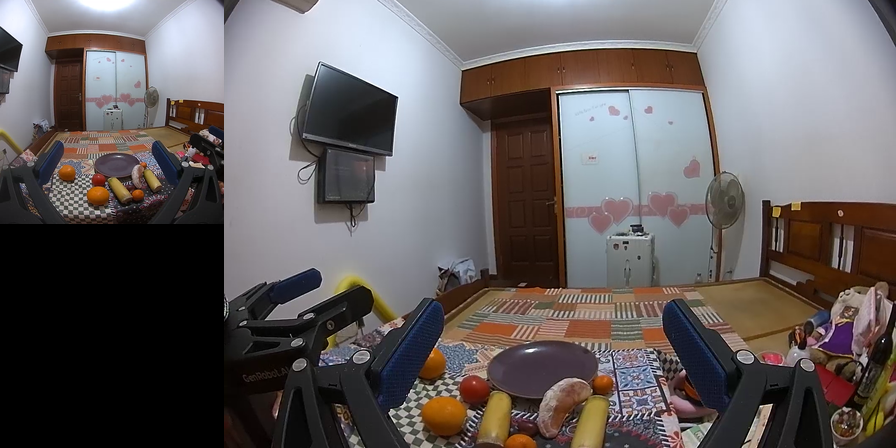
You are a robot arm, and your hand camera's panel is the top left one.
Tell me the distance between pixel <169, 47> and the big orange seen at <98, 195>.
7.3 feet

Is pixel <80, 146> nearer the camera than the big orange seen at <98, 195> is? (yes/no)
no

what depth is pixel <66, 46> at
6.5 feet

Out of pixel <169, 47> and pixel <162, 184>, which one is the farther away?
pixel <169, 47>

